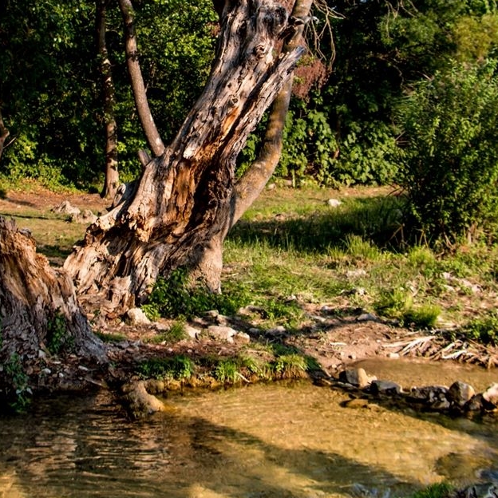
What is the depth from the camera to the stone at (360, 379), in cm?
707.8
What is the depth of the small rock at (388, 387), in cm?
687.9
